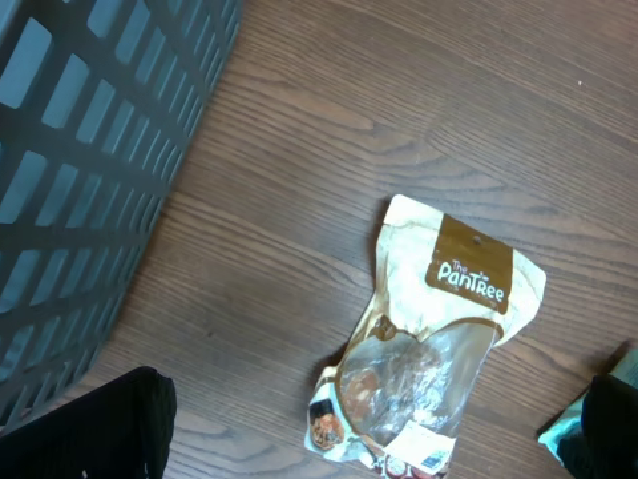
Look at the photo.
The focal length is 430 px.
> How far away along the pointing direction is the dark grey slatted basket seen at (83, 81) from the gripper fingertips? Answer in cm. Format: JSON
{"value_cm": 10.4}
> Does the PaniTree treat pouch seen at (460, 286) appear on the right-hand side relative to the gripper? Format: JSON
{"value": true}
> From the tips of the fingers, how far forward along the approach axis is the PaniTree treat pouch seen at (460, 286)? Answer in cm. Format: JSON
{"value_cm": 21.1}
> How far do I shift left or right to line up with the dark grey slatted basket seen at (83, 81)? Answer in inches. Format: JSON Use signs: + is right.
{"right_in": -4.4}
